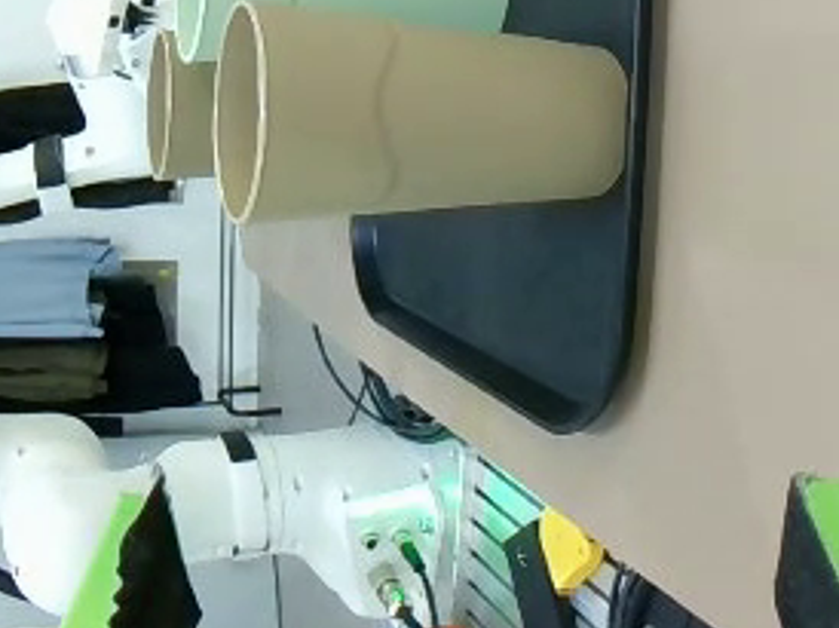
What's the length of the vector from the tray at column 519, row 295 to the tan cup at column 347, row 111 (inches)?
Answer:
7.3 in
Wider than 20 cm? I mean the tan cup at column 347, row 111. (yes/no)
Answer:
no
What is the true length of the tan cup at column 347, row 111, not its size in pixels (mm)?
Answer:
169 mm
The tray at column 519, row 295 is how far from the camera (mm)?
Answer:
544 mm
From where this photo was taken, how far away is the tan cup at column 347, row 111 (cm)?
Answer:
39.1 cm
